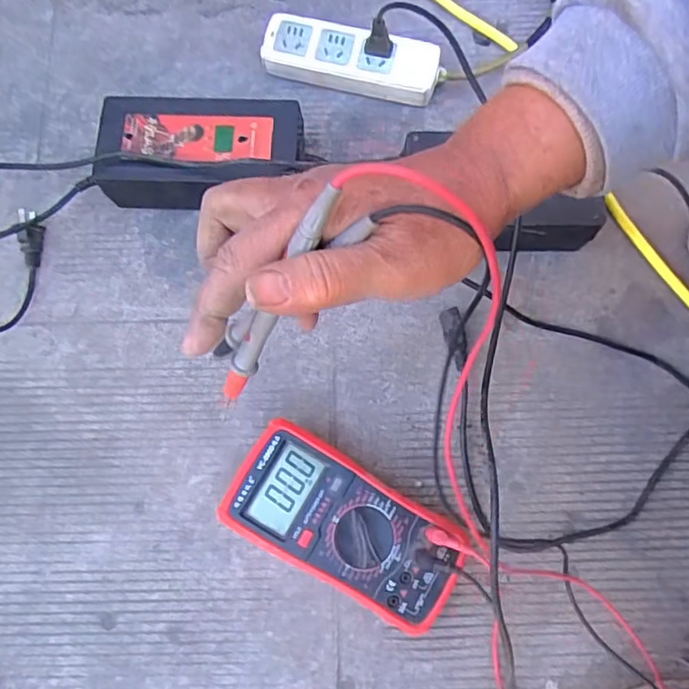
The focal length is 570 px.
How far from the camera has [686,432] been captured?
0.484 m

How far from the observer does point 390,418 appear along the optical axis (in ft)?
1.624

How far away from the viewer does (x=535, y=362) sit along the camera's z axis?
1.646 feet

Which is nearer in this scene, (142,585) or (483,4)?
(142,585)

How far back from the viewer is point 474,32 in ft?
1.904

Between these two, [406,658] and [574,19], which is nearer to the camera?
[574,19]

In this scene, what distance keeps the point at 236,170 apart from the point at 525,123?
11.96 inches

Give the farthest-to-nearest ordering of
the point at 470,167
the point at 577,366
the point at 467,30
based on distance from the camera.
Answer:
the point at 467,30, the point at 577,366, the point at 470,167

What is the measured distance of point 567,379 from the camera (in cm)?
49.8

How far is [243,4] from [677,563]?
66.6 centimetres

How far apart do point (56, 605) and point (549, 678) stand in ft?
1.295

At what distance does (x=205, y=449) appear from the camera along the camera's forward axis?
489 millimetres

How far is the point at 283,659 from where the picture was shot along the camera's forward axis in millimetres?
450

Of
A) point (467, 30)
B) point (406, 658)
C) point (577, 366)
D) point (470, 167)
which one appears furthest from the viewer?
point (467, 30)

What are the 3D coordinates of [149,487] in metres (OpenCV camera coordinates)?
(-0.164, 0.121, 0.484)

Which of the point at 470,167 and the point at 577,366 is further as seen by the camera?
the point at 577,366

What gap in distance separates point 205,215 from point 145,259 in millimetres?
305

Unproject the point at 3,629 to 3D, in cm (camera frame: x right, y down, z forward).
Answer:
(-27.3, 22.8, 45.8)

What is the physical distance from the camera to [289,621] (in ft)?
1.498

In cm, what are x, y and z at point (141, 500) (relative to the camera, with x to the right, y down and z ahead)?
(-17.1, 13.2, 48.1)

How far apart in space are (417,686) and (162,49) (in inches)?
24.96

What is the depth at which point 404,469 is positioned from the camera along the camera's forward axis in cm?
48.2

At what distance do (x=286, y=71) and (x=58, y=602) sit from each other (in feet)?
1.696
